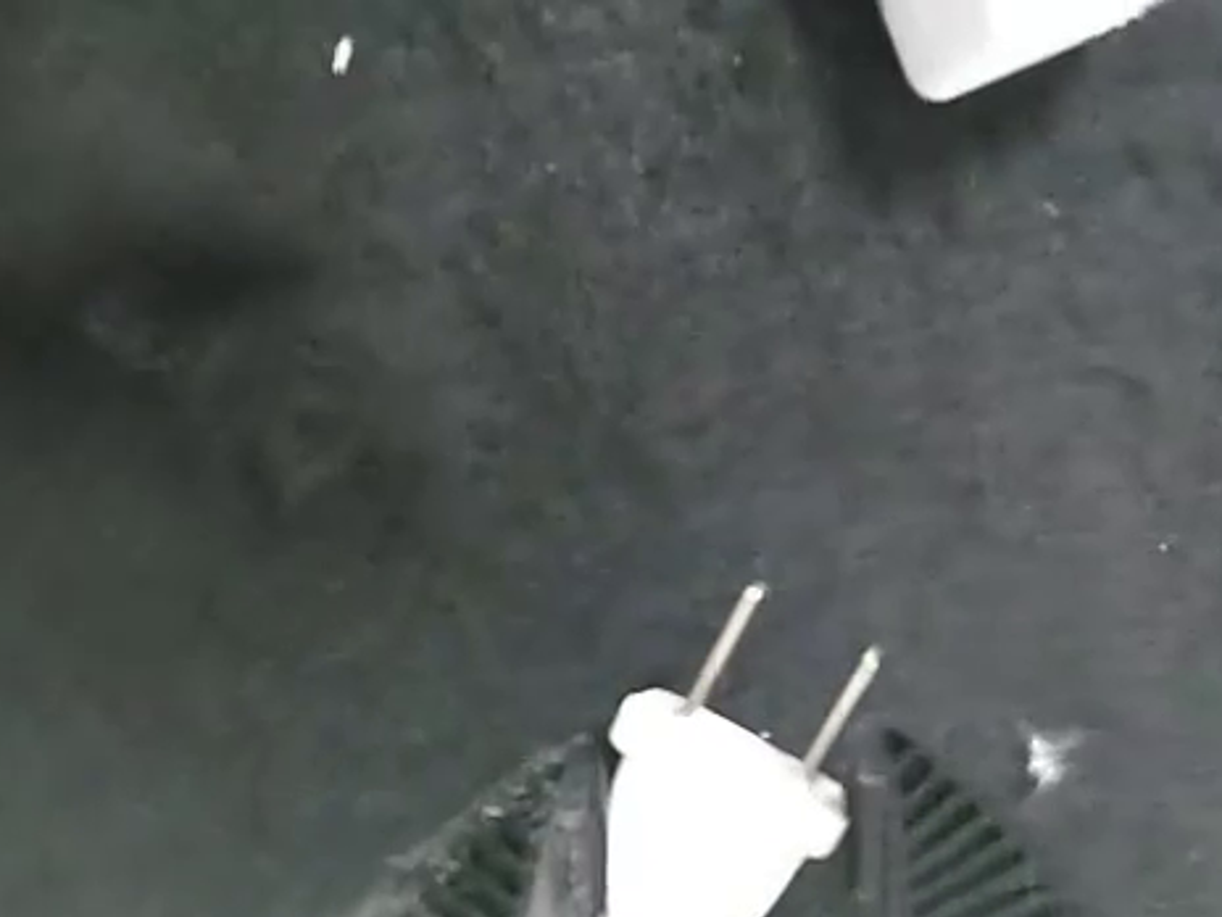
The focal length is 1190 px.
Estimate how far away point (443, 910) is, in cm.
9.8
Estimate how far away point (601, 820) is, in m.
0.116
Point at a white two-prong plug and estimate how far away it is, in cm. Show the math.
Pixel: (720, 815)
Endpoints: (606, 824), (802, 862)
Span in the image = sqrt((802 - 606)**2 + (862 - 824)**2) = 200 px
True span ~ 2.0 cm
Depth = focal length * true span / span in the image = 1190 * 2.0 / 200 = 11.9 cm
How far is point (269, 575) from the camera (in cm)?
11.2
